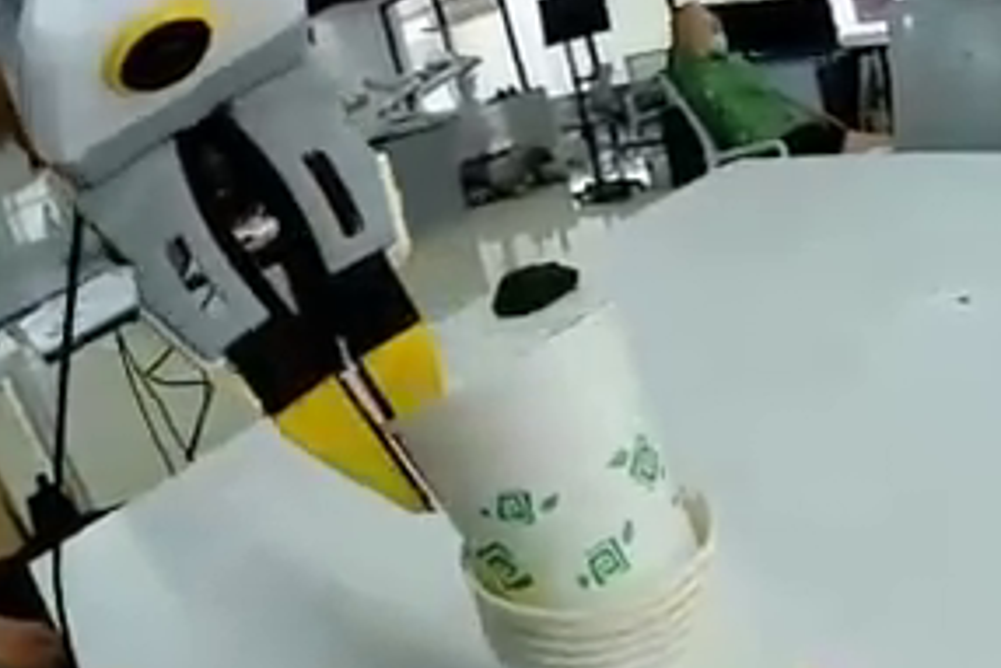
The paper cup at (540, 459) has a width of 0.06 metres.
